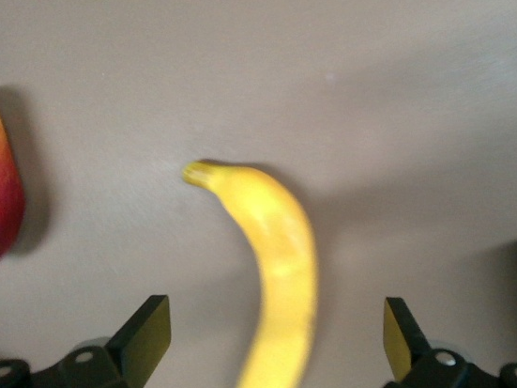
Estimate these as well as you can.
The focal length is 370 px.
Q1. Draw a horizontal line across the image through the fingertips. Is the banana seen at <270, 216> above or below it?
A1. above

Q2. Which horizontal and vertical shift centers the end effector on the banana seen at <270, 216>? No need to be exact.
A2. 7 mm left; 34 mm up

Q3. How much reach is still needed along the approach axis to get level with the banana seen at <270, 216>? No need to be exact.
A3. approx. 60 mm

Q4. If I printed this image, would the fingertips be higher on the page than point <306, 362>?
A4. yes

